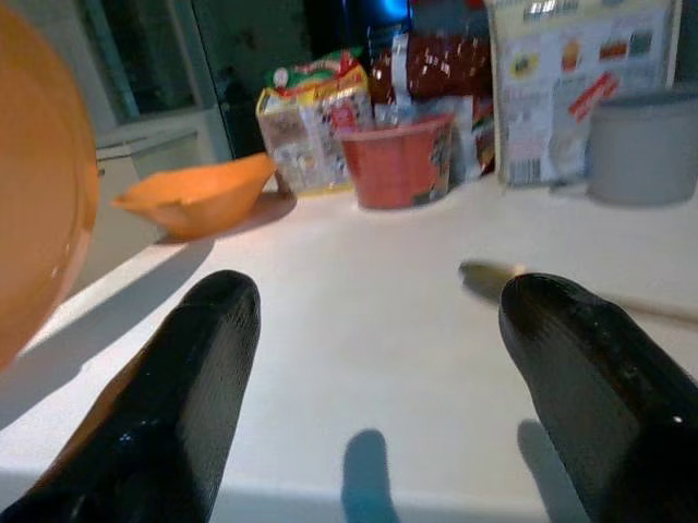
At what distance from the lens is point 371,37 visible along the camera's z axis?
61.7 cm

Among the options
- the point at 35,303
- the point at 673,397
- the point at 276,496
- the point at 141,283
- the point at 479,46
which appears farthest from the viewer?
the point at 479,46

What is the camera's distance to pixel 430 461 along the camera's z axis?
0.17 m

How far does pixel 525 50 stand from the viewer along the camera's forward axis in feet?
1.32

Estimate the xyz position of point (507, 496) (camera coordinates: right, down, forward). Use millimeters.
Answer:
(54, 82, 151)

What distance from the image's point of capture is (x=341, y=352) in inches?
9.63

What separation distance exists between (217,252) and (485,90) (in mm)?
333

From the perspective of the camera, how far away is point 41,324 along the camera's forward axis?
0.805 feet

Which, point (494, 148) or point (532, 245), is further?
point (494, 148)

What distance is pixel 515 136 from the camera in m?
0.44

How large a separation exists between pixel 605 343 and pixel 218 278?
0.07 metres

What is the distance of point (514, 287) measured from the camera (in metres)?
0.10

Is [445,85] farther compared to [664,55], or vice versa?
[445,85]

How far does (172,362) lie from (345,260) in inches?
11.83

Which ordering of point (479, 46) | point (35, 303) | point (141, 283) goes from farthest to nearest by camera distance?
point (479, 46)
point (141, 283)
point (35, 303)

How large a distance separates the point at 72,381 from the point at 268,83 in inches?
19.72

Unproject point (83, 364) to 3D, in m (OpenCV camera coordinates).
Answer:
(-0.170, 0.069, 0.282)

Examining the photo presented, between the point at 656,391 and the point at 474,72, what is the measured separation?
0.47 m

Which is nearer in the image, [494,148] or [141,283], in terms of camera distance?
[141,283]

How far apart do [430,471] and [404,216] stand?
30.5 cm

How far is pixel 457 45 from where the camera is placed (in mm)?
487

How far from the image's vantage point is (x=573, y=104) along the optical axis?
0.41 meters

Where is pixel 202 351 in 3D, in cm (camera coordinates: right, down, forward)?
(-2.3, 1.5, 6.8)
